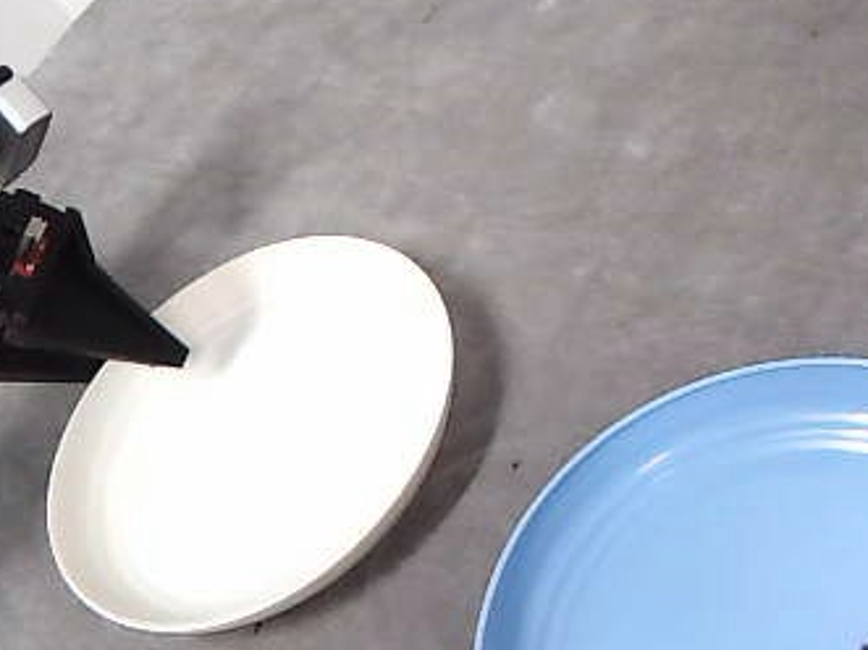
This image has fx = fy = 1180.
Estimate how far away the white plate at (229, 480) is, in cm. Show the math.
Physical span: about 19.3 cm
Opposite edges: (94, 606), (418, 267)
Apparent span = sqrt((418 - 94)^2 + (606 - 267)^2) = 469 px
Depth = focal length * physical span / apparent span = 1180 * 19.3 / 469 = 48.6 cm
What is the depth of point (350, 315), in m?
0.528
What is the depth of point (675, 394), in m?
0.410
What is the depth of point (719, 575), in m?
0.388
